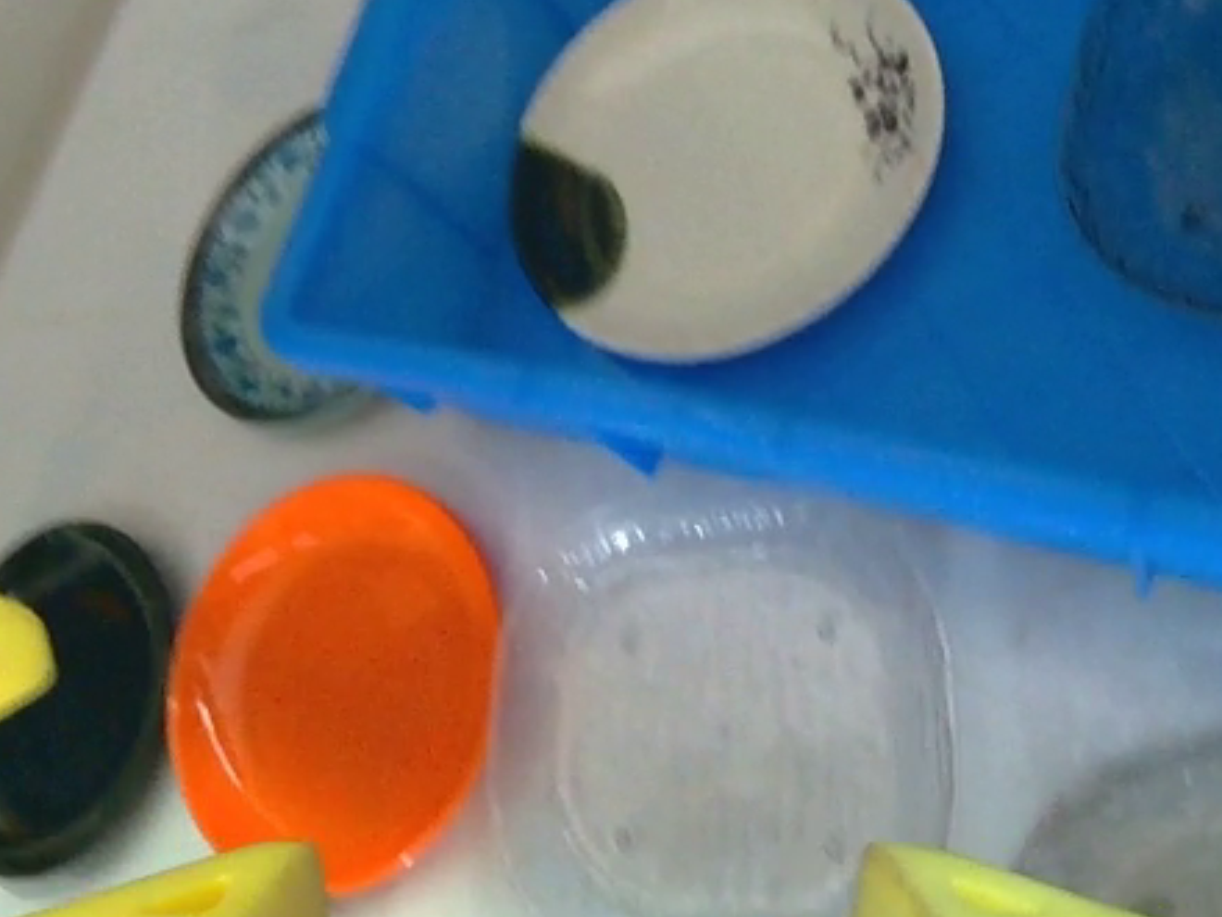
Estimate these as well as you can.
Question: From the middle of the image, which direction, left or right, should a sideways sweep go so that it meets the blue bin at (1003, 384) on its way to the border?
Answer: right

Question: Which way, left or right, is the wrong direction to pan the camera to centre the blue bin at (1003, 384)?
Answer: left

